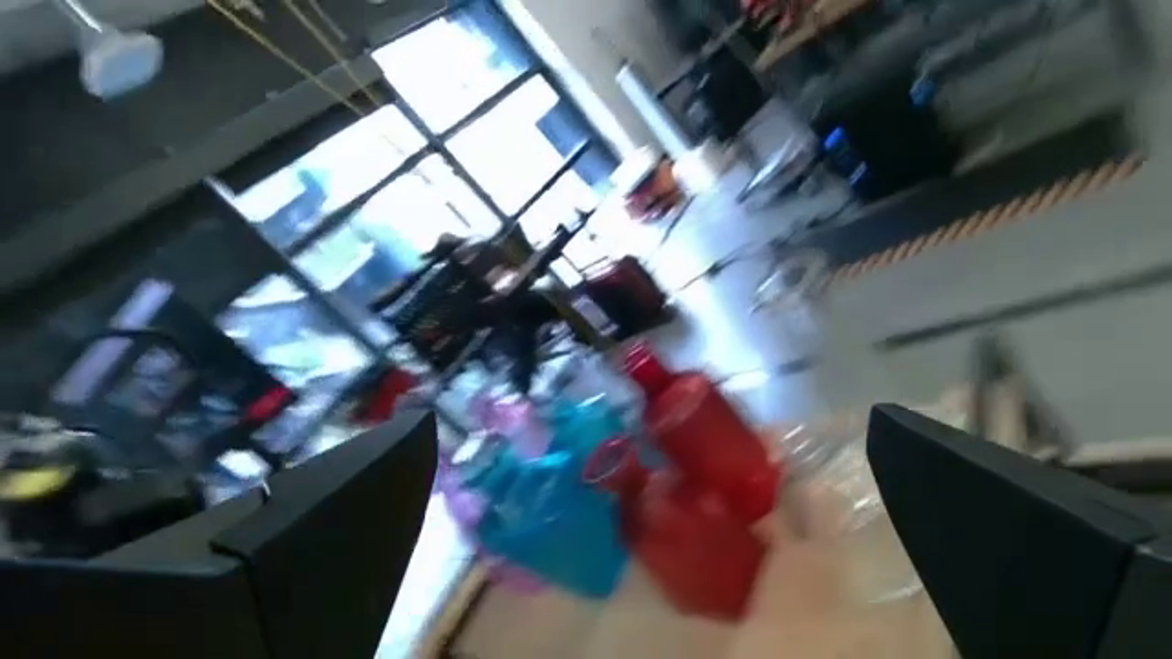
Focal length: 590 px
* **estimated width of the red vase located at column 698, row 548 (centimetres):** 5
* **the red vase located at column 698, row 548 length estimate (centimetres):** 12
* **camera depth of the red vase located at column 698, row 548 (centimetres):** 32
